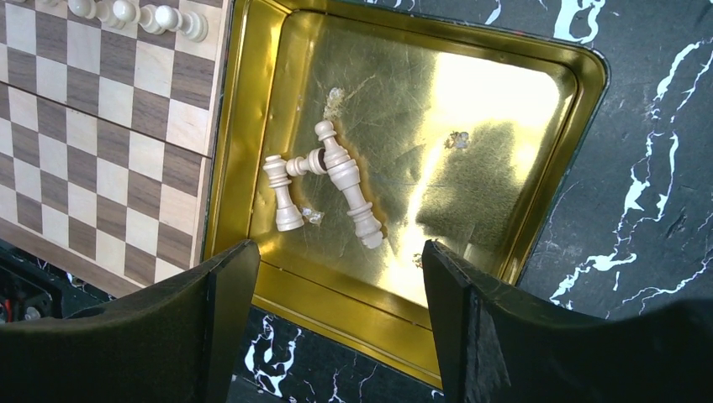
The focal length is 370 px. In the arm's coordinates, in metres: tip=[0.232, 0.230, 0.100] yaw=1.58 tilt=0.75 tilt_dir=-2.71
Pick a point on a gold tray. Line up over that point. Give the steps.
Gold tray: pixel (497, 110)
Going straight down, the gripper lands at: (389, 208)
Offset right in the image: about 0.059 m
Offset up in the image: about 0.058 m
Image right, in the arm's axes = (cos(yaw), sin(yaw)) = (cos(1.58), sin(1.58)) = (-0.009, 1.000)
Image up, in the arm's axes = (-sin(yaw), cos(yaw)) = (-1.000, -0.009)
Move = offset right * image right + offset up * image up = 0.059 * (-0.009, 1.000) + 0.058 * (-1.000, -0.009) = (-0.059, 0.058) m
Target = tip + move = (0.232, 0.230) + (-0.059, 0.058) = (0.173, 0.288) m
Distance to move = sqrt((-0.059)^2 + 0.058^2) = 0.083 m
Lined up already (within 0.02 m)? 0.083 >= 0.02, so no
